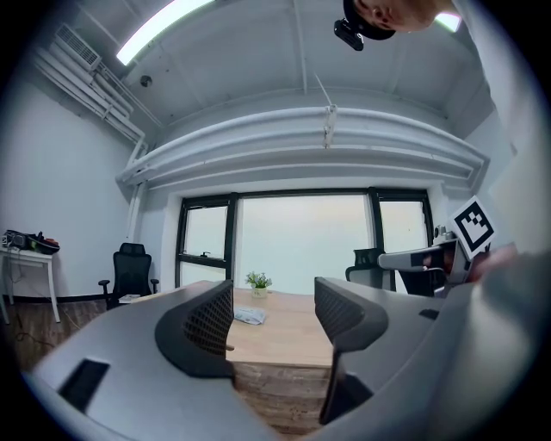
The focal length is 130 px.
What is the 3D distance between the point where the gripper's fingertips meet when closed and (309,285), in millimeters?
1430

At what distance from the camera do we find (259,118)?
790mm

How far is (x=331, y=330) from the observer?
64mm

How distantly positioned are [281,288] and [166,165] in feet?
6.510

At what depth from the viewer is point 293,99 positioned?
131.6cm

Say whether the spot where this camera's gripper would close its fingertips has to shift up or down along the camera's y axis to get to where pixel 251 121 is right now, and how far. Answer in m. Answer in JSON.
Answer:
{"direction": "up", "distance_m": 0.753}

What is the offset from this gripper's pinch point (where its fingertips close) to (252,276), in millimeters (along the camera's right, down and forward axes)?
(-194, 427, 892)

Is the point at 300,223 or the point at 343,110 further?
the point at 300,223

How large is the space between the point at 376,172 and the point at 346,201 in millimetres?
458

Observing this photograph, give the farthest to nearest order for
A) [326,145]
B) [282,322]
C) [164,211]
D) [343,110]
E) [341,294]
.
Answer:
[164,211]
[326,145]
[343,110]
[282,322]
[341,294]

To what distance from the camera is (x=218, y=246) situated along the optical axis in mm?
1615

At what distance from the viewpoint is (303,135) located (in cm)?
93.4

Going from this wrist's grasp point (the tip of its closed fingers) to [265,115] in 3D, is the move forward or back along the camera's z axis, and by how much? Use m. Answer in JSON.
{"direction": "forward", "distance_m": 0.669}

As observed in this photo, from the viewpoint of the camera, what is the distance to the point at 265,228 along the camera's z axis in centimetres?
153.6

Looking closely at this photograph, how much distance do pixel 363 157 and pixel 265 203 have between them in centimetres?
122.7

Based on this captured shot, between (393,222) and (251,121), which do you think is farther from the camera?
(393,222)

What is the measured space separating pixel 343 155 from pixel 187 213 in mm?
2231

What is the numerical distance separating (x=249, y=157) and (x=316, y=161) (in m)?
0.689

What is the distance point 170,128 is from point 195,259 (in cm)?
235.6

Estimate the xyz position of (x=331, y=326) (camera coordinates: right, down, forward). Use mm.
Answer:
(36, 70, 65)

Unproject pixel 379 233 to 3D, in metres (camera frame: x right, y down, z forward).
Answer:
(1.128, 0.169, 1.189)

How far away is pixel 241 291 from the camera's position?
102.6cm

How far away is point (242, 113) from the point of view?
1406mm

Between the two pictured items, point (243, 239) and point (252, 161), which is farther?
point (243, 239)

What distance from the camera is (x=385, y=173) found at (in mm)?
1052

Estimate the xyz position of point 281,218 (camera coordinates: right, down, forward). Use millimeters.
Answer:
(66, 0, 1521)

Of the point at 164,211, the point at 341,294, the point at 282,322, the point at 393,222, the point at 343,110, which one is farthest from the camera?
the point at 164,211
